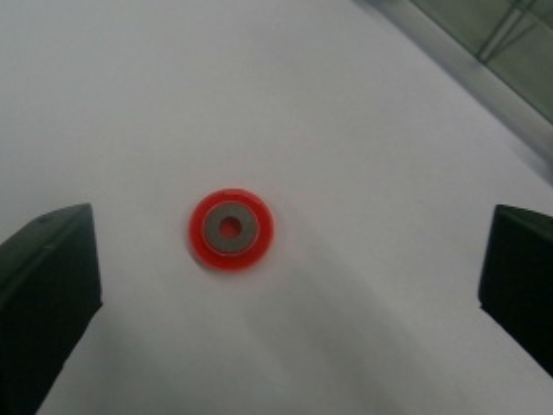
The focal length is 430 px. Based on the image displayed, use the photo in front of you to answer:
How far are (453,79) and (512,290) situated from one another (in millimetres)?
115

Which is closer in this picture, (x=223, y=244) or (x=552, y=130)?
(x=223, y=244)

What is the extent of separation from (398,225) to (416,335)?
0.038 metres

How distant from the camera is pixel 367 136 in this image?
167mm

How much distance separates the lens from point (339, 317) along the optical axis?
14.5 centimetres

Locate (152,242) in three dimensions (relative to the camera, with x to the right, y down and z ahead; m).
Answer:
(-0.044, 0.013, 0.150)

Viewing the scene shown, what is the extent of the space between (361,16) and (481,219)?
0.097 meters

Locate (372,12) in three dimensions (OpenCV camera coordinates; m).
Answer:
(0.041, -0.084, 0.185)

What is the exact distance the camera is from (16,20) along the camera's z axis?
0.178 m

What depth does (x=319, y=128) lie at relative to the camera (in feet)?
0.548

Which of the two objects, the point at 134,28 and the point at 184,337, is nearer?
the point at 184,337

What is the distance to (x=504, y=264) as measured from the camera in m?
0.089

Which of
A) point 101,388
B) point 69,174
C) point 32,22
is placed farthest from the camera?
point 32,22

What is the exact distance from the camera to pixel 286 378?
0.139m

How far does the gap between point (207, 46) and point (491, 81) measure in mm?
116

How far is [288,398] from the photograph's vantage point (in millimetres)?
137

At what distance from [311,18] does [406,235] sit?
0.100 m

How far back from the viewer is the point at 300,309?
14.5cm

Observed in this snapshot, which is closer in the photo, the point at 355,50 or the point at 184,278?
the point at 184,278

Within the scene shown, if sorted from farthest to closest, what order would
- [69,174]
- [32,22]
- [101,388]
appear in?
1. [32,22]
2. [69,174]
3. [101,388]

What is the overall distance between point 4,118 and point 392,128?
15.3 cm

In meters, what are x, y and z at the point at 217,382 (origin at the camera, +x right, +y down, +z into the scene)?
(-0.019, 0.056, 0.137)

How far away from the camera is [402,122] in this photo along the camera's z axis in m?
0.169
